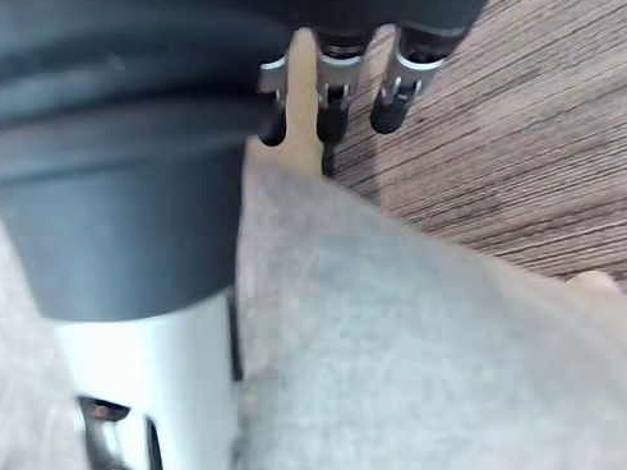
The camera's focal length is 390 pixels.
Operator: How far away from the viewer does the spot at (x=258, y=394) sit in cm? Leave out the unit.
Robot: 10.6
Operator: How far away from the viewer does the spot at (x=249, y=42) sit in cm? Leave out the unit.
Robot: 5.2
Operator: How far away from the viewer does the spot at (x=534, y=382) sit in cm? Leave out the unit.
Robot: 12.0
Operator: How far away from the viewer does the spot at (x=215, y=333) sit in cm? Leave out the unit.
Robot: 6.5
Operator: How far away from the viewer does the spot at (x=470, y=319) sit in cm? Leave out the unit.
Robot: 12.3
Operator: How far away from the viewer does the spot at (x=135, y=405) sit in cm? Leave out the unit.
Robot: 6.0
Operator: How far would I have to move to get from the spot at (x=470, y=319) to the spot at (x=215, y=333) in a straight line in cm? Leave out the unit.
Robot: 8.7
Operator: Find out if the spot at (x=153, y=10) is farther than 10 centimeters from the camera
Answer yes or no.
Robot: No.
